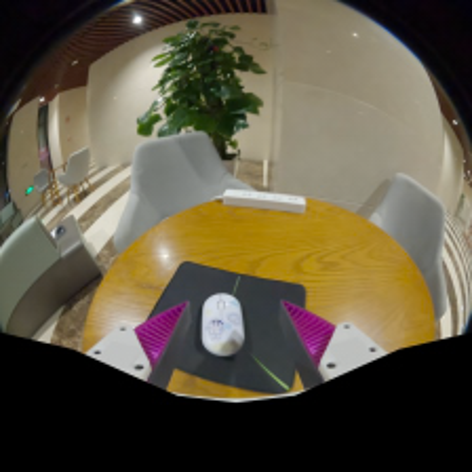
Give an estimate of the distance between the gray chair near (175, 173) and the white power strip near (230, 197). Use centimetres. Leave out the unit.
62
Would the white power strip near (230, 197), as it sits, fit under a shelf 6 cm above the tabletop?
yes
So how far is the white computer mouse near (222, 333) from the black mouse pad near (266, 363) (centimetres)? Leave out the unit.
8
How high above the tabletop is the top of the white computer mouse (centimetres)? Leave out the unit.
3
